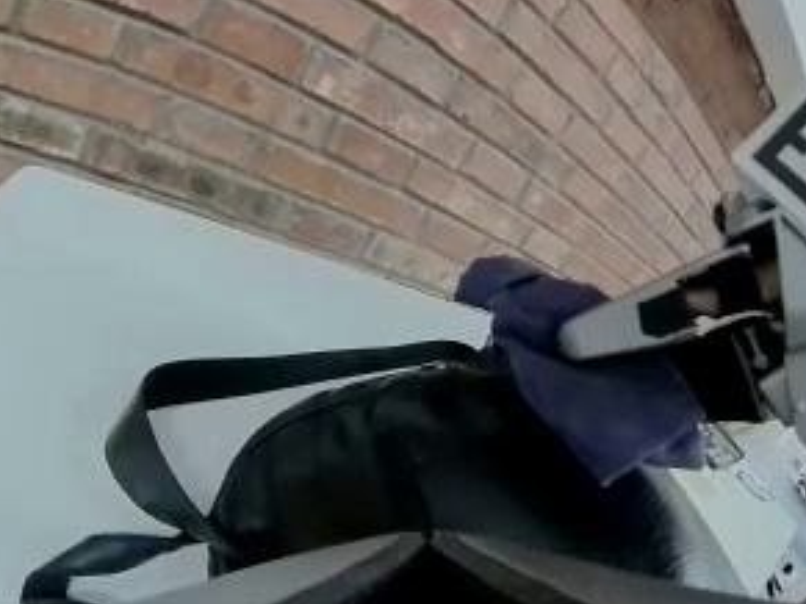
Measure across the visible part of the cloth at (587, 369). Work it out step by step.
True span ≈ 16.0 cm
Edge pixels: (487, 258), (674, 466)
Span in the image = √((674 − 487)² + (466 − 258)²) = 280 px
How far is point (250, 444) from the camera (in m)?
0.238
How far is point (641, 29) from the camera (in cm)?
50.0
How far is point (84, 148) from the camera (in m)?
0.364
